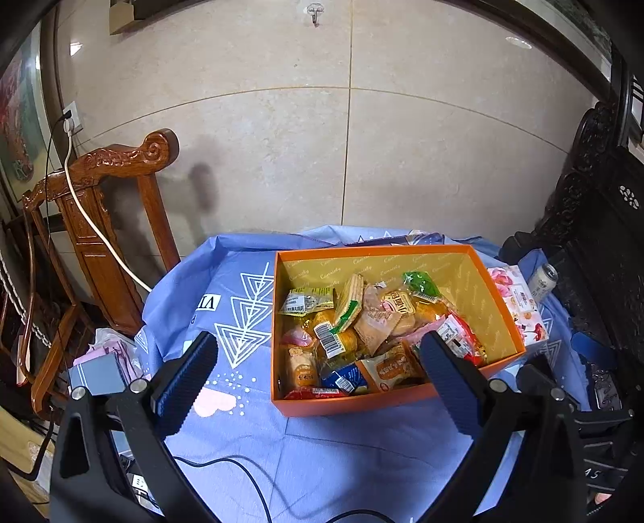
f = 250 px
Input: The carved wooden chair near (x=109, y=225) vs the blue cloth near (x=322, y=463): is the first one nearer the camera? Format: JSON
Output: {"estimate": false}
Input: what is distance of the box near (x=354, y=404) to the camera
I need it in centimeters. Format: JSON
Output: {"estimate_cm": 24.9}
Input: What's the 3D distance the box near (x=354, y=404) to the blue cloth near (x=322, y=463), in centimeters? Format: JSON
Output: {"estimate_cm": 11.1}
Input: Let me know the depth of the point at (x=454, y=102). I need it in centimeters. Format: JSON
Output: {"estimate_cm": 30.7}
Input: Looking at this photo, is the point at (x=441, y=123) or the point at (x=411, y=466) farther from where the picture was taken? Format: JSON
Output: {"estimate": "point at (x=441, y=123)"}
